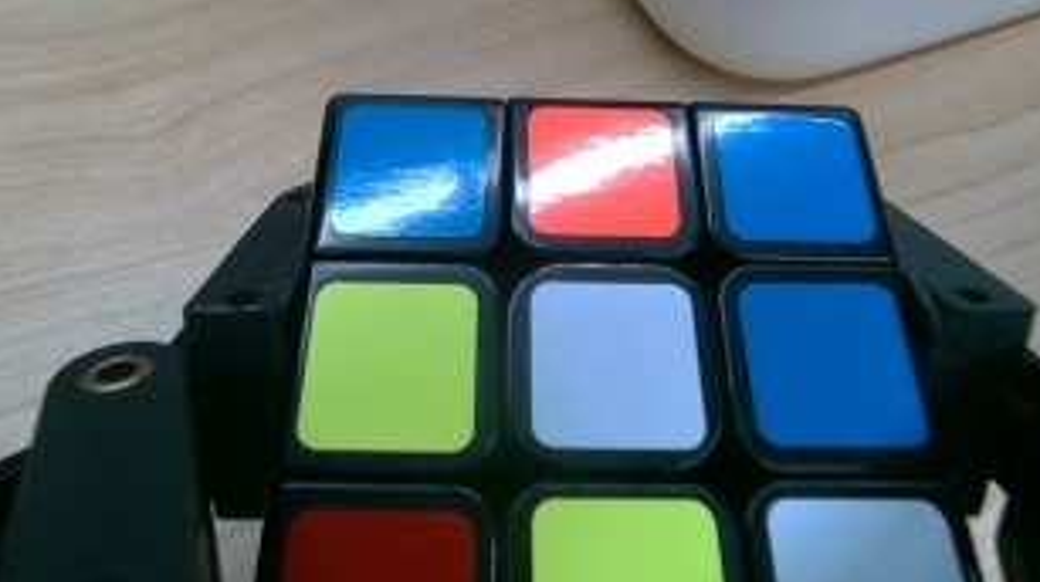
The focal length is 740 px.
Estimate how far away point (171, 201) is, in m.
0.151
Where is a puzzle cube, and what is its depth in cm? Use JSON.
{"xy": [604, 340], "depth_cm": 7.1}
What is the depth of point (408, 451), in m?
0.066
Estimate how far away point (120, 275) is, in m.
0.143
